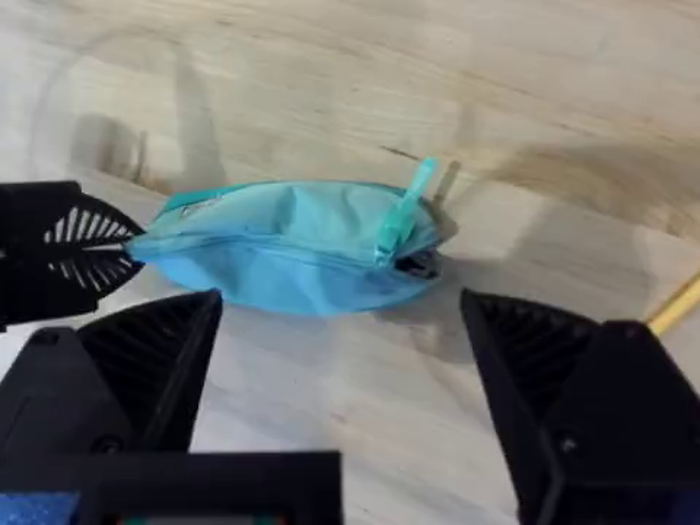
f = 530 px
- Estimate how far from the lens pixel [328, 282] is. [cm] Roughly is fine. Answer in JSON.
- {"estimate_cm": 36}
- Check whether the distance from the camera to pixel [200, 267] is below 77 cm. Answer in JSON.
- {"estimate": true}
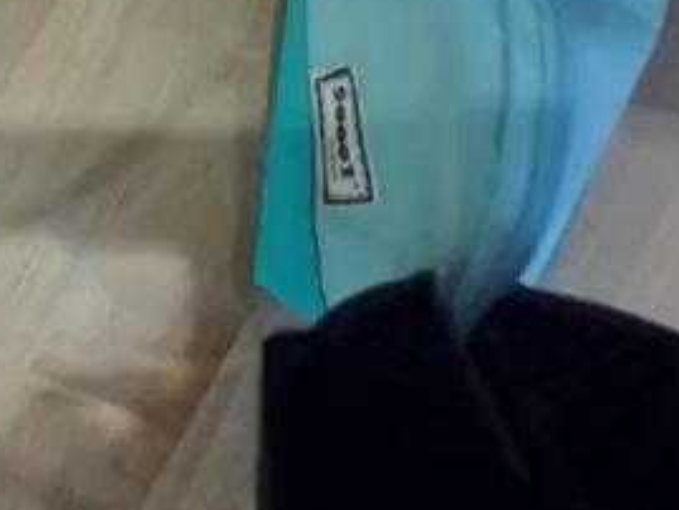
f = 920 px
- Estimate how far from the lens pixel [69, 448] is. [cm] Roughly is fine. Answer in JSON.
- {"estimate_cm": 25}
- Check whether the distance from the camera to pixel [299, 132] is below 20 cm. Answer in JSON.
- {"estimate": false}
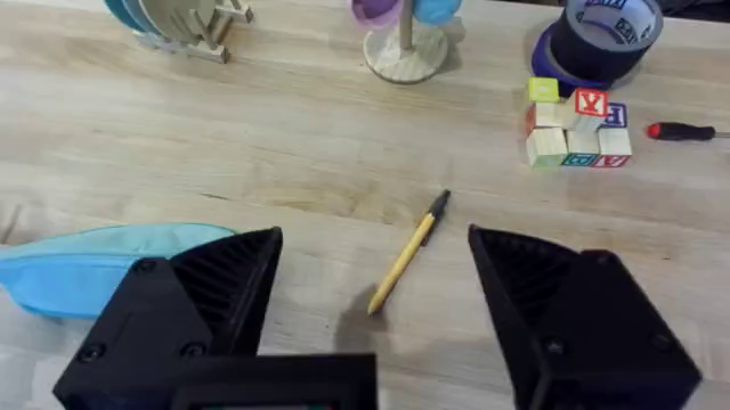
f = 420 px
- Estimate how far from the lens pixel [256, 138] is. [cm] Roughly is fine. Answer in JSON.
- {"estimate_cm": 47}
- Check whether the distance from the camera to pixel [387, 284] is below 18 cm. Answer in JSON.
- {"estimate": false}
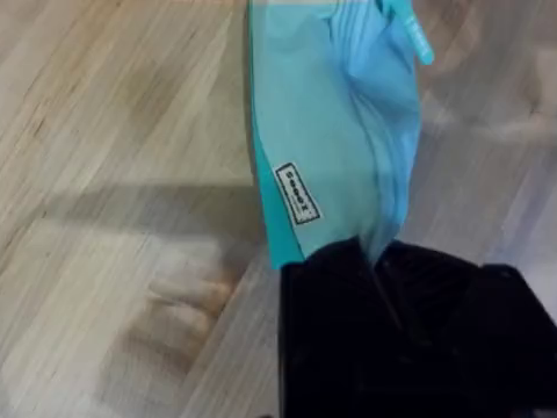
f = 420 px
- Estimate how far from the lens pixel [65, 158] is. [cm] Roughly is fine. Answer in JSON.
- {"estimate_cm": 24}
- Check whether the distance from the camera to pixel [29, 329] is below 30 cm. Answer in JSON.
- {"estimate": true}
